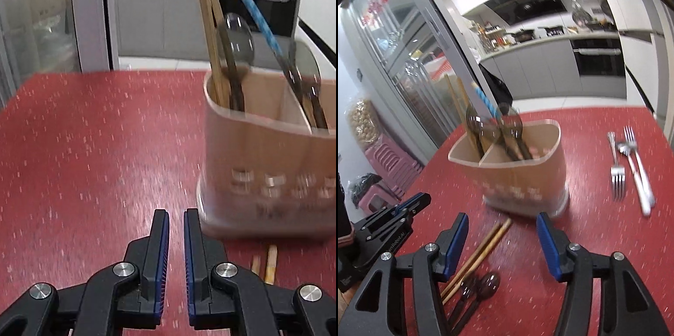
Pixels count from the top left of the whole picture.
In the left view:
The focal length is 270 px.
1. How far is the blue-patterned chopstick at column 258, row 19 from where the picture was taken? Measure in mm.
188 mm
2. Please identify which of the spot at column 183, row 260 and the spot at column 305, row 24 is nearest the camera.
The spot at column 183, row 260
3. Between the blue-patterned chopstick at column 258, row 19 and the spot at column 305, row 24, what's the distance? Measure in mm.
1141 mm
